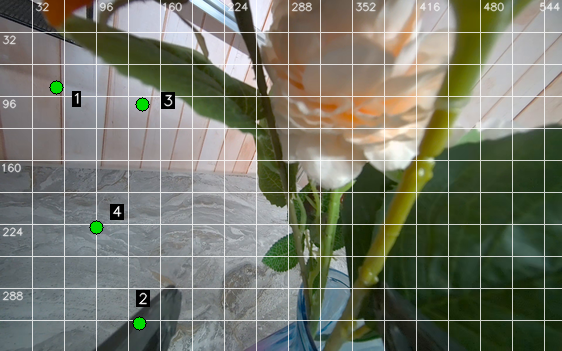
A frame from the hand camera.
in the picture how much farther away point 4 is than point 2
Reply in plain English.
27.0 cm, approximately.
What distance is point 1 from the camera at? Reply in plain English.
Approximately 35.7 cm.
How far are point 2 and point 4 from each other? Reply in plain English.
37.7 cm
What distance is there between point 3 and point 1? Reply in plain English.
It comes to 13.2 cm.
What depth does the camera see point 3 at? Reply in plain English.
Looks like 44.9 cm.
